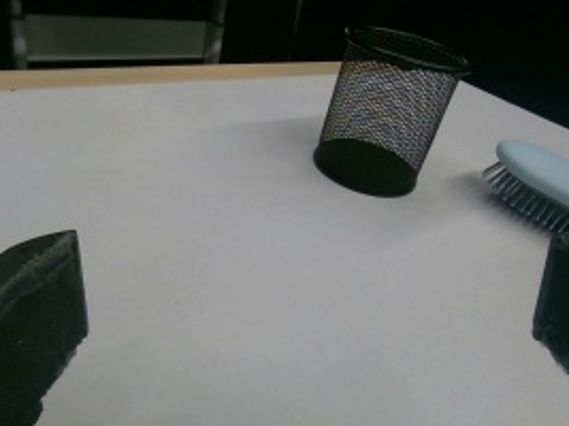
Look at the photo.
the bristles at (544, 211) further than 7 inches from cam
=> Yes
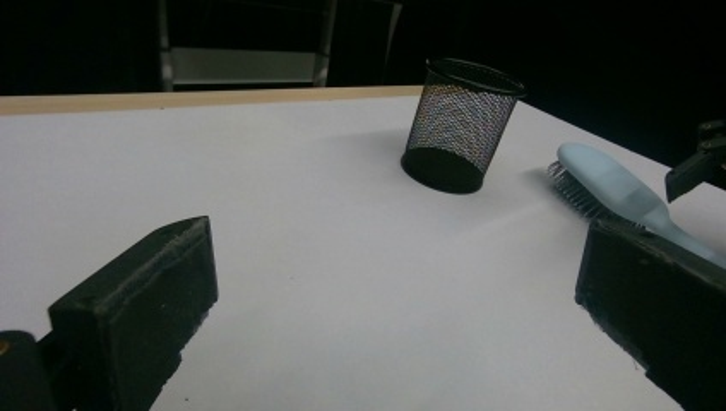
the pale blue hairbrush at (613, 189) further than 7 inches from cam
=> Yes
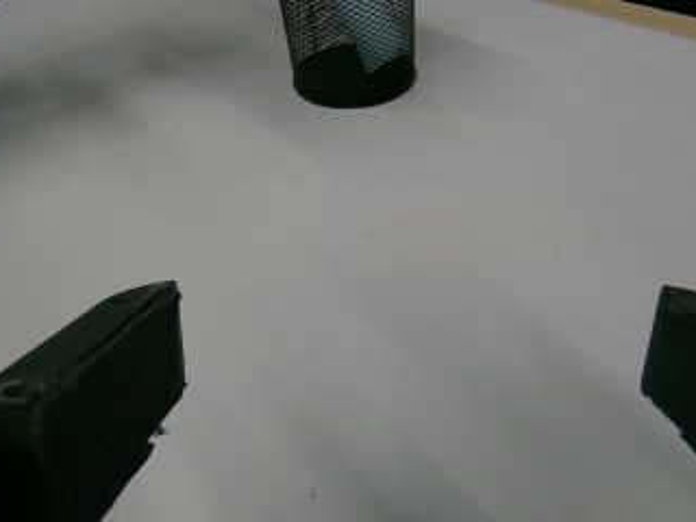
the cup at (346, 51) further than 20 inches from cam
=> No
